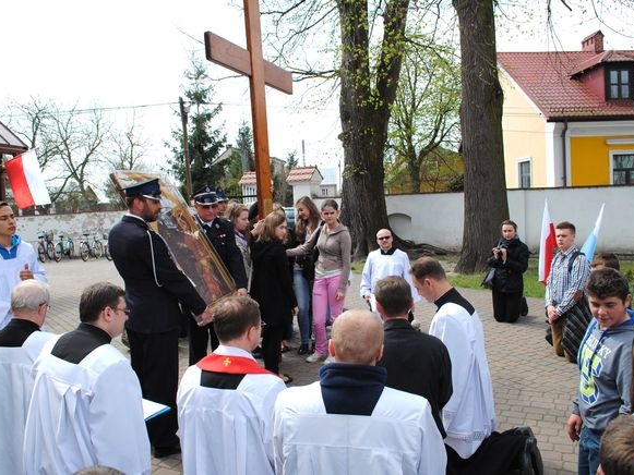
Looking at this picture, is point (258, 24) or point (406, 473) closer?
point (406, 473)

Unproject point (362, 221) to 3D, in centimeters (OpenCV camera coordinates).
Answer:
(142, -49, 1792)

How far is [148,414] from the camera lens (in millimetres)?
3048

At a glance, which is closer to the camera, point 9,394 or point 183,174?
point 9,394

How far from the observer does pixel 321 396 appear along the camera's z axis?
216cm

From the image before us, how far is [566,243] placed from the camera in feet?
21.2

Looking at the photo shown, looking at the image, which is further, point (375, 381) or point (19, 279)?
point (19, 279)

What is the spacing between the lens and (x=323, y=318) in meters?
6.87

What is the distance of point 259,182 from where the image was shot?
535 cm

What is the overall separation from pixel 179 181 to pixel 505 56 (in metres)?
19.1

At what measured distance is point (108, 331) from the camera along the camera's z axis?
110 inches

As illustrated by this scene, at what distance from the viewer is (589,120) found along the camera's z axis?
23821mm

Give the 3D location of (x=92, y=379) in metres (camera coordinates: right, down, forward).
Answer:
(-0.97, 0.62, 2.52)

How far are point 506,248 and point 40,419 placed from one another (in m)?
7.34

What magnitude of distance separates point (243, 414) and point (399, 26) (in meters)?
14.5

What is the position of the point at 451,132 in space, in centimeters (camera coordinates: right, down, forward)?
(835, -655, 3595)

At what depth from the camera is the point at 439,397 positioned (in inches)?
116

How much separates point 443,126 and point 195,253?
3286 cm

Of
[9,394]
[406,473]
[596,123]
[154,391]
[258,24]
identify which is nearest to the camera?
[406,473]

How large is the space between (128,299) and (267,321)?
1.80 m

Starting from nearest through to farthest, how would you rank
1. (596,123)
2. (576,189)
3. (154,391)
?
1. (154,391)
2. (576,189)
3. (596,123)

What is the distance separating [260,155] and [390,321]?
2.67m

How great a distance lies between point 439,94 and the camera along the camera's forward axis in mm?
33865
